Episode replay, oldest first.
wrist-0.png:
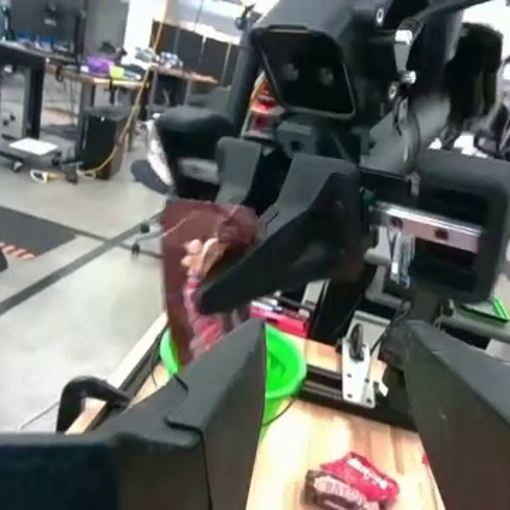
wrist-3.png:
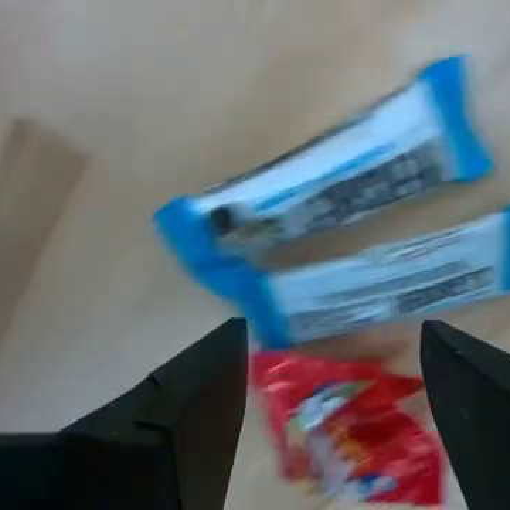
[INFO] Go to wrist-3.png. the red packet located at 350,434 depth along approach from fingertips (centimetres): 2.5
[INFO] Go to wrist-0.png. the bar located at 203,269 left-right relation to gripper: left
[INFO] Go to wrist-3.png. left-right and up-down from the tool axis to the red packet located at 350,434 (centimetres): right 0.8; down 5.0
